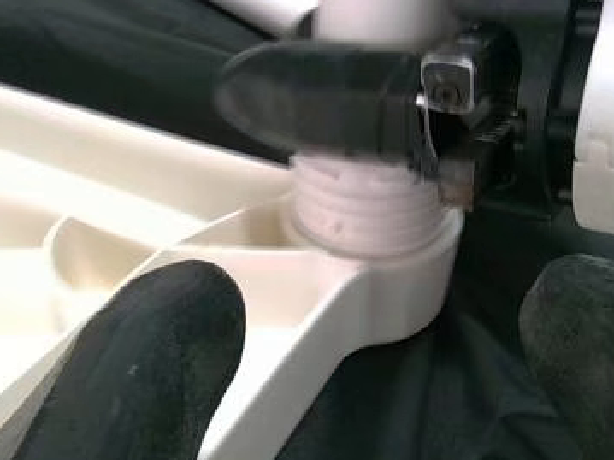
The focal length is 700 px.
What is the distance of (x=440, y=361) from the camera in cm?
22.8

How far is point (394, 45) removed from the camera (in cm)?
17.5

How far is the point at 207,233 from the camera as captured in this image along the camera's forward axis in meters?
0.22

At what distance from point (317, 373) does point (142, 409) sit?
0.14 metres

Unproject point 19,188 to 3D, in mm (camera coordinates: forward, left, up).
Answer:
(260, 106, 15)

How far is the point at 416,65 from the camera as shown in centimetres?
15.4

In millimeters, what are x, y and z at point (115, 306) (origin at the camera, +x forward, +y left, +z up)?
(82, 22, -9)

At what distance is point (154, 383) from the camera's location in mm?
70

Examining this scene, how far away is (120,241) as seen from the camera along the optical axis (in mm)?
232

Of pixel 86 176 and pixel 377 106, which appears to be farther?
pixel 86 176

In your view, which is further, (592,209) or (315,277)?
(315,277)

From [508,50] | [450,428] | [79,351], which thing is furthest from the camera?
[450,428]

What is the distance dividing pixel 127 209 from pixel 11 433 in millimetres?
192

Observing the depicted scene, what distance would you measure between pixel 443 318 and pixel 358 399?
0.05m

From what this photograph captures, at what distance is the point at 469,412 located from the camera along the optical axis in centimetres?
21.0

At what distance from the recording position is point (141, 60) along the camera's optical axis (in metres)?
0.34

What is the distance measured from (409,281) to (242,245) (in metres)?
0.06

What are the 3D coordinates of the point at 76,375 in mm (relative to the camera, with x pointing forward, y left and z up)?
(68, 22, -14)

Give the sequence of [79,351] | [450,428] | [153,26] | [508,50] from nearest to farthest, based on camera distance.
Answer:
[79,351] < [508,50] < [450,428] < [153,26]

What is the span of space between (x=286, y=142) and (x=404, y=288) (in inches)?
2.40

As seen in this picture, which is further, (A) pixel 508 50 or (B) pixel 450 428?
(B) pixel 450 428

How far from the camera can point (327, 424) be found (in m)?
0.20

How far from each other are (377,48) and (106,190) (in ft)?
0.45
